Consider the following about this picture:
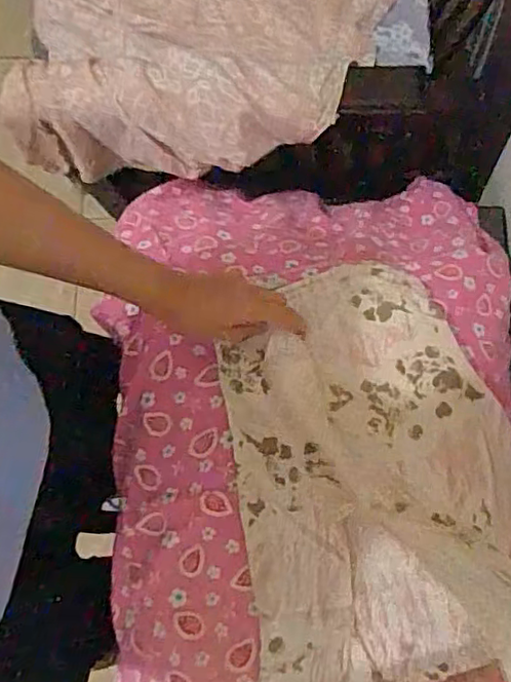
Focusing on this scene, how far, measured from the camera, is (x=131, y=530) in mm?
659

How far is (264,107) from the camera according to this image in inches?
30.56

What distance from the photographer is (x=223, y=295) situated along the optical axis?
0.589 m

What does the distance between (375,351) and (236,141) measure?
0.350 metres

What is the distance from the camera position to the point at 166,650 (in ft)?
2.062

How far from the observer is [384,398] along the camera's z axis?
607 millimetres

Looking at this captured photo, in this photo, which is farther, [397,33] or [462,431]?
[397,33]

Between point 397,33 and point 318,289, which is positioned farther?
point 397,33

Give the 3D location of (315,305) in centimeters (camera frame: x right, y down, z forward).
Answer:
(6.6, -3.7, 64.5)

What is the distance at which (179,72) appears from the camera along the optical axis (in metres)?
0.780

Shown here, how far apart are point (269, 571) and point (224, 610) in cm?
6.2

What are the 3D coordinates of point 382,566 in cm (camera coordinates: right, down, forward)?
(12.0, 20.9, 56.7)

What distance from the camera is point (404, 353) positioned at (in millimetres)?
616

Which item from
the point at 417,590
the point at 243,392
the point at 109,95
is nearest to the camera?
the point at 417,590

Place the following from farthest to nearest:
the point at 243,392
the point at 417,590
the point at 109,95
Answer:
the point at 109,95 > the point at 243,392 > the point at 417,590

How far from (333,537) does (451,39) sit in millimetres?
649

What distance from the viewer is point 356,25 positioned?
2.914 feet

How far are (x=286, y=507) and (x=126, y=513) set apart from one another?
0.563 ft

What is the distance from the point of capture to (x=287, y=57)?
2.847 ft

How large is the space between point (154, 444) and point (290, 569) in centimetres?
18.9

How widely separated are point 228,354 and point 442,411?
0.223 metres

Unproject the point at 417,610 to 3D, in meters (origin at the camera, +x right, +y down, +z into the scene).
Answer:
(0.150, 0.247, 0.555)

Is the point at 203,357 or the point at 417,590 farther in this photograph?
the point at 203,357
